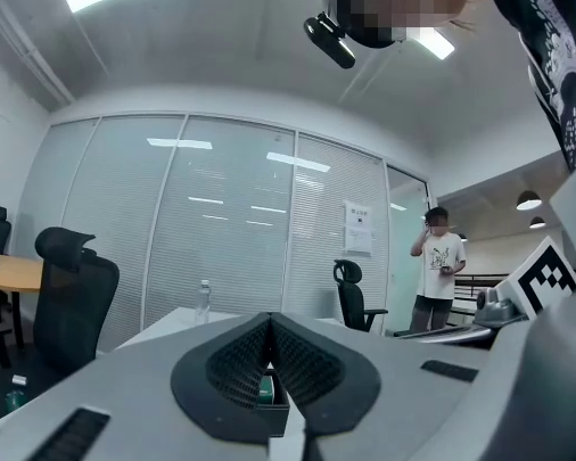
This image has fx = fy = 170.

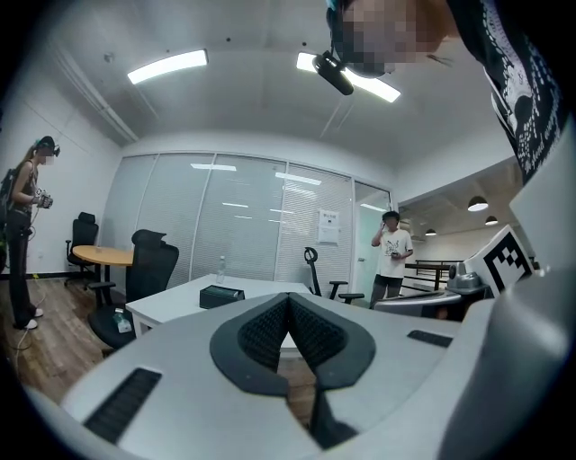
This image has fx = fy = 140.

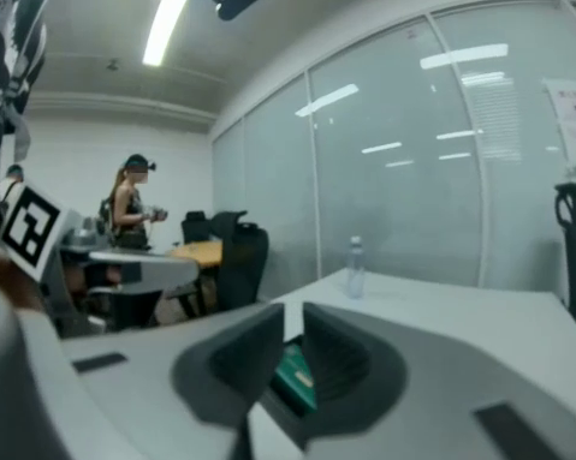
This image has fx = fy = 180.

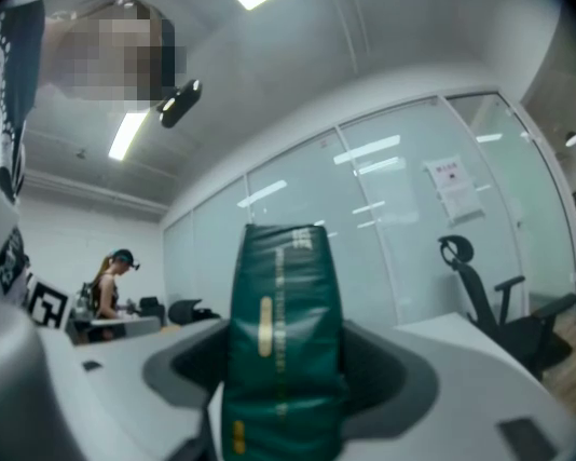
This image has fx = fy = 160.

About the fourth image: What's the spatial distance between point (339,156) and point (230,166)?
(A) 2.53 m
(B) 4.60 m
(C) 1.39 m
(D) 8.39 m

C

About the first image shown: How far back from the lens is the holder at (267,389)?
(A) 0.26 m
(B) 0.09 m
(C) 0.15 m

A

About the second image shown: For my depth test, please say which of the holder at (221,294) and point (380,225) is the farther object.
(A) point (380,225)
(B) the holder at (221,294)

A

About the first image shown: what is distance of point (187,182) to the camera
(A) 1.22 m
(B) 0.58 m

A

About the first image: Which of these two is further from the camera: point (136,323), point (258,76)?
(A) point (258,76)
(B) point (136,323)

A

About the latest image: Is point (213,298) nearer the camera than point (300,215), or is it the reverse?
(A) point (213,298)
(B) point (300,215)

B

